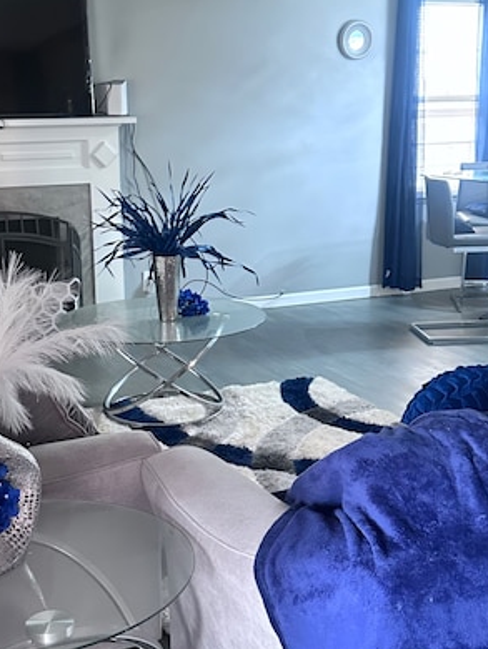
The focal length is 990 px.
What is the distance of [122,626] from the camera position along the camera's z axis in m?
1.70

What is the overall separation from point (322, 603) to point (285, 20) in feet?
18.8

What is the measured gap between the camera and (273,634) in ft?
5.69

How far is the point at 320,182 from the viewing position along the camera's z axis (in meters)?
7.02

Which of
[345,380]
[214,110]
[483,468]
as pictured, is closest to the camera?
[483,468]

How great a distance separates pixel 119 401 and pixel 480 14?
14.8 feet

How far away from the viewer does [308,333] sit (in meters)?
6.21

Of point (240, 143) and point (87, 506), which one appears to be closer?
point (87, 506)

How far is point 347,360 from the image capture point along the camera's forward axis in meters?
5.57

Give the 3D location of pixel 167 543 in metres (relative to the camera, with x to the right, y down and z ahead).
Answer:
(-0.16, 0.44, 2.02)

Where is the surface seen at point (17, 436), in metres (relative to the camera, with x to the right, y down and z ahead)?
(-0.55, 0.27, 2.41)

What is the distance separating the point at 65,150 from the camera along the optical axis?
6.07 metres

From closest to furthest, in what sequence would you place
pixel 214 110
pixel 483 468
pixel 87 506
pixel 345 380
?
pixel 483 468
pixel 87 506
pixel 345 380
pixel 214 110

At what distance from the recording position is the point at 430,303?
23.3ft

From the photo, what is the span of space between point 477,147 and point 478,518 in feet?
20.6

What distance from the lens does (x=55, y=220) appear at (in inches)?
241

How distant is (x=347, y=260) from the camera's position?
7.25 metres

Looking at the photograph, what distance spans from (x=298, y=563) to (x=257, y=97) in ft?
17.9

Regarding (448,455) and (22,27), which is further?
(22,27)

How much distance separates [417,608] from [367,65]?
5.98 meters

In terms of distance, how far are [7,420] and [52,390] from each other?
116 millimetres

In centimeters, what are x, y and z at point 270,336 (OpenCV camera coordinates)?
(16, 8, 612)

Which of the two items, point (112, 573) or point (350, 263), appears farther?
point (350, 263)
